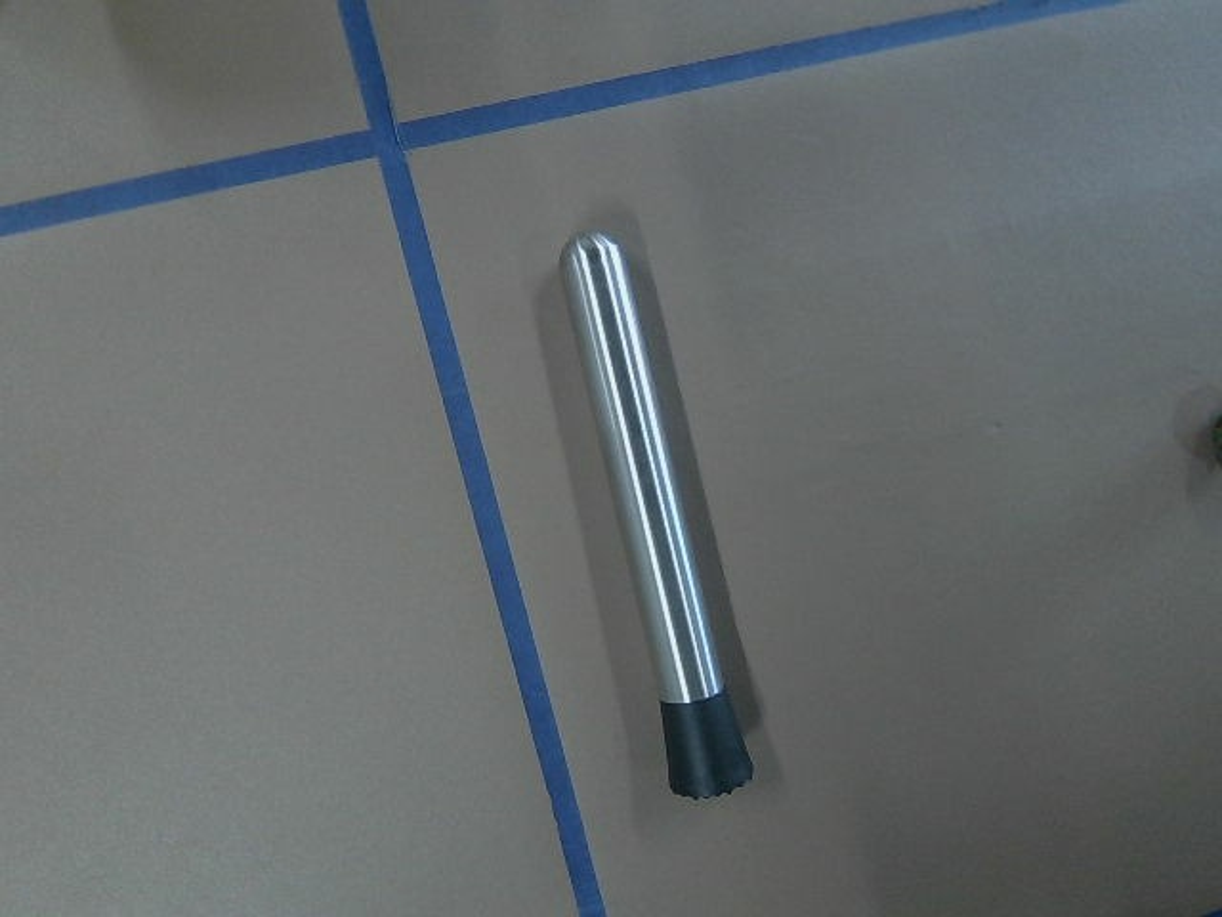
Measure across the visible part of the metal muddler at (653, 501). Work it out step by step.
Actual span: about 20.7 cm
Endpoints: (597, 233), (715, 794)
Span in pixels = sqrt((715 - 597)^2 + (794 - 233)^2) = 573 px
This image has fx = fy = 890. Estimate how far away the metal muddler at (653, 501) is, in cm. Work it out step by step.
Depth = focal length * actual span / span in pixels = 890 * 20.7 / 573 = 32.2 cm
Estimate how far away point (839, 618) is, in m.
0.35
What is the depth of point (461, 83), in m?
0.32
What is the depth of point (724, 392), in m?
0.34
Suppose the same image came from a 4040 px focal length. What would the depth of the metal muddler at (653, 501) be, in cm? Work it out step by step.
Depth = focal length * actual span / span in pixels = 4040 * 20.7 / 573 = 145.9 cm
